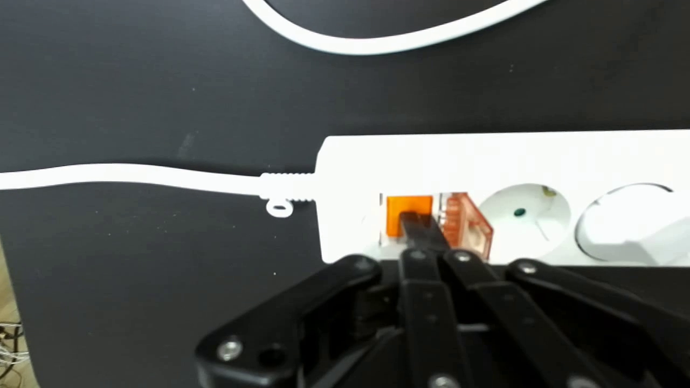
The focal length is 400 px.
the white power strip at pixel 485,161 distance to camera (cm): 16.7
the spot at 553,339 camera range (cm): 8.3
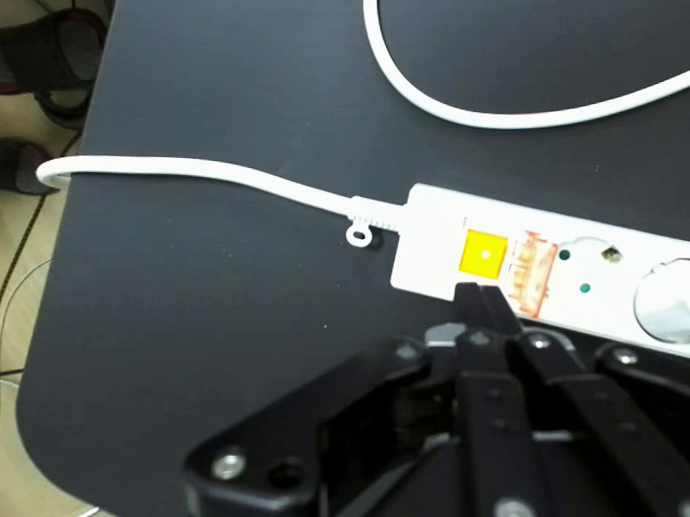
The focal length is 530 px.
the spot at 412,298 distance to camera (cm): 28.5
the spot at 671,338 camera range (cm): 22.4
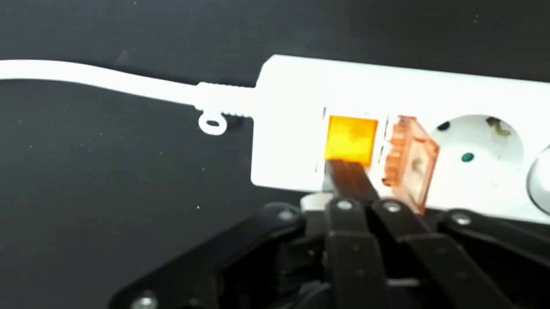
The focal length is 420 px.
the socket at pixel 485,163 distance to camera (cm): 18.1
the strip at pixel 290,101 camera range (cm): 16.7
